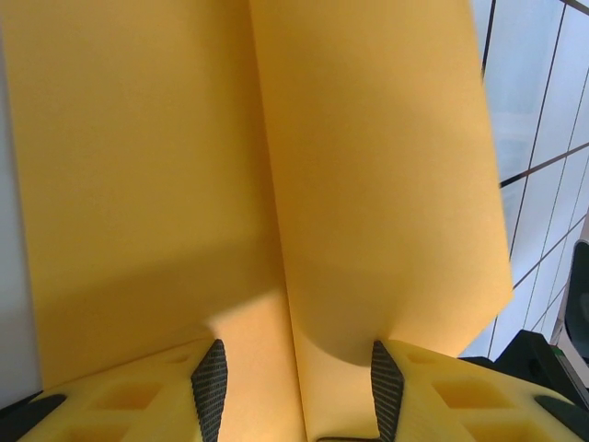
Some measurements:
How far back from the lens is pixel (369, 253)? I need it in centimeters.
approx. 9.5 cm
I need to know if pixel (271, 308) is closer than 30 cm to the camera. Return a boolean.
true
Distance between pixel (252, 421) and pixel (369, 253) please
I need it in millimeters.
approx. 64 mm
